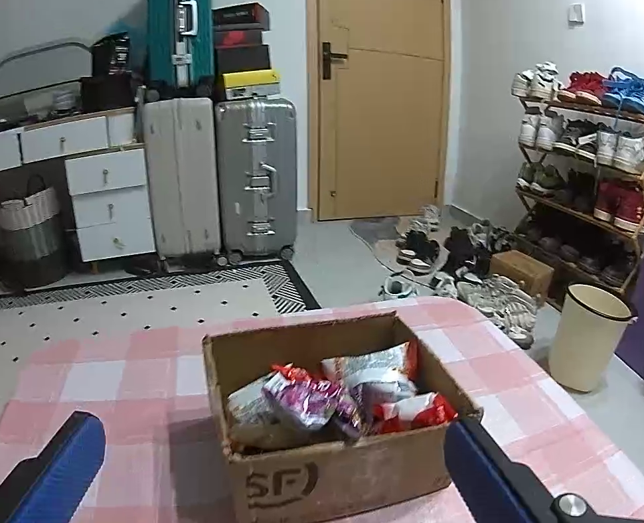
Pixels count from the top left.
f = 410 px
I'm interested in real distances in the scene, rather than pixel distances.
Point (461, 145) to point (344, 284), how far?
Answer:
Somewhere around 1888 mm.
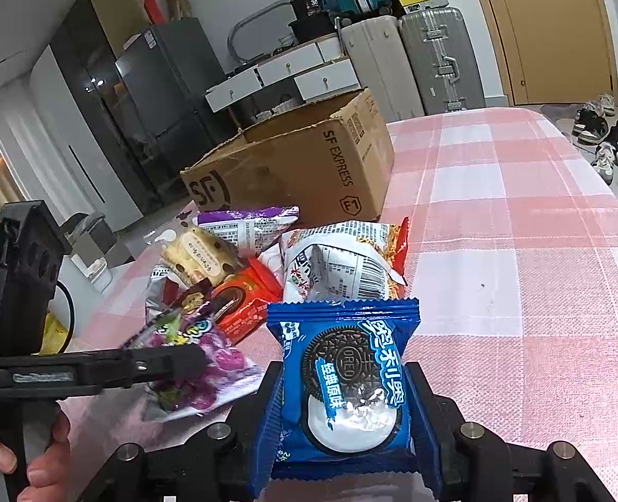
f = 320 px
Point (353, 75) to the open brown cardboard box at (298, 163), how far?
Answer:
Somewhere around 1848 mm.
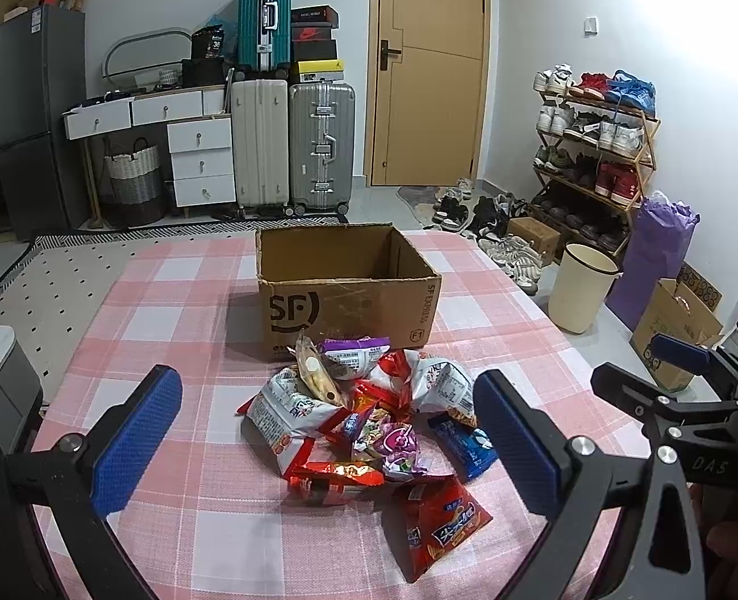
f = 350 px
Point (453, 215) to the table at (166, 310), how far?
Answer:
Somewhere around 2571 mm.
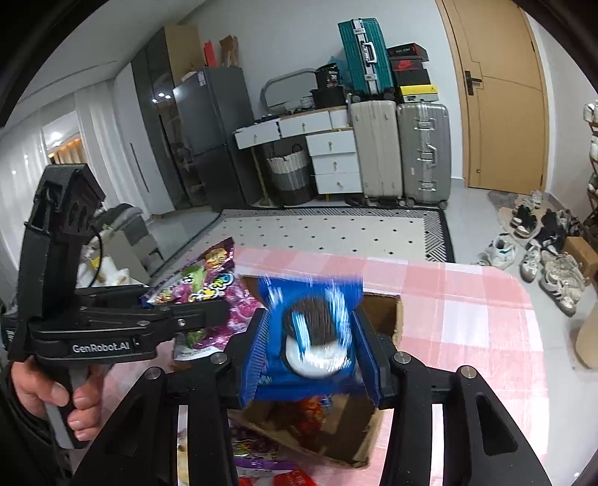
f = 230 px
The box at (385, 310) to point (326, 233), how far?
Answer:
Somewhere around 1436 mm.
